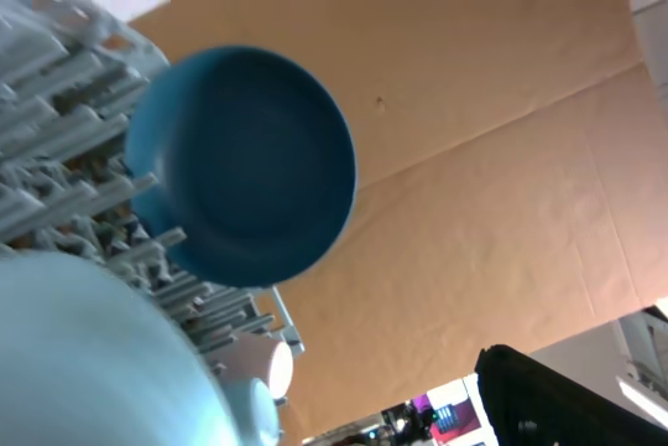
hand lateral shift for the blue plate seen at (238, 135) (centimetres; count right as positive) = -5.0
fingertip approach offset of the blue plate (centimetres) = 29.7
